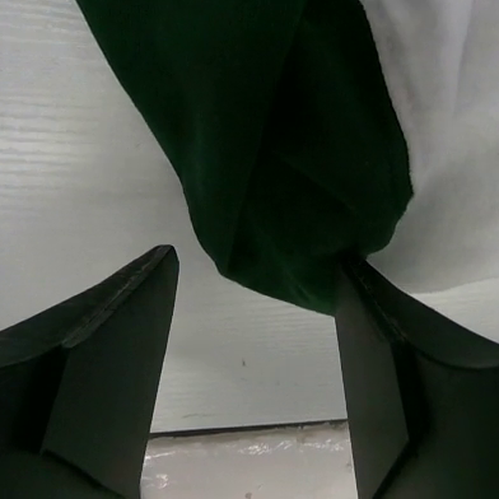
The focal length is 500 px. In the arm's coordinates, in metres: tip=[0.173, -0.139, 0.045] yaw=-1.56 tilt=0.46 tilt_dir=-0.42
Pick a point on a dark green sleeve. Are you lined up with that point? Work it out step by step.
Dark green sleeve: at (237, 79)
Spot straight below the gripper: (248, 245)
Gap right in the image ≈ -0.002 m
Gap up in the image ≈ 0.052 m
Image right, in the arm's axes = (cos(yaw), sin(yaw)) = (cos(-1.56), sin(-1.56)) = (0.011, -1.000)
Image up, in the arm's axes = (-sin(yaw), cos(yaw)) = (1.000, 0.011)
Move = gap right × image right + gap up × image up = -0.002 × (0.011, -1.000) + 0.052 × (1.000, 0.011) = (0.052, 0.003) m
New position = tip + move = (0.173, -0.139) + (0.052, 0.003) = (0.225, -0.136) m
Length of the move = √(0.052² + 0.003²) = 0.052 m
Lined up (within 0.02 m)? 0.052 ≥ 0.02, so no
